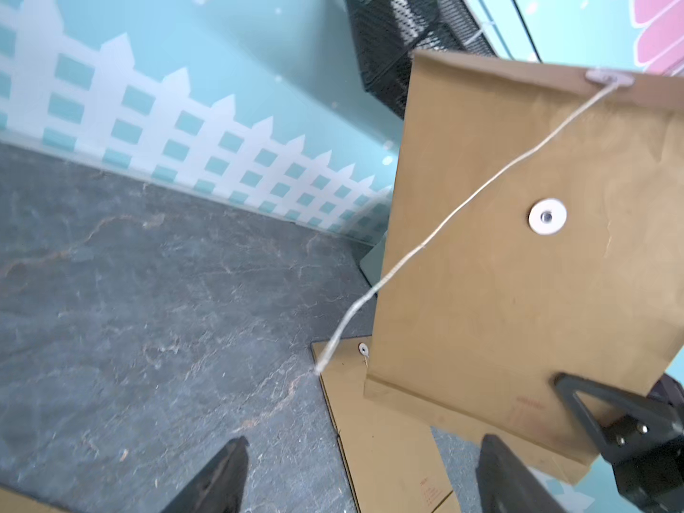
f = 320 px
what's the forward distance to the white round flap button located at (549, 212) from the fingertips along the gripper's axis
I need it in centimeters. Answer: The white round flap button located at (549, 212): 15.9 centimeters.
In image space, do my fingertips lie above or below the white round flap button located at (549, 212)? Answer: In the photo, the fingertips are below the white round flap button located at (549, 212).
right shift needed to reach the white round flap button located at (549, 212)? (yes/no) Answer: Yes.
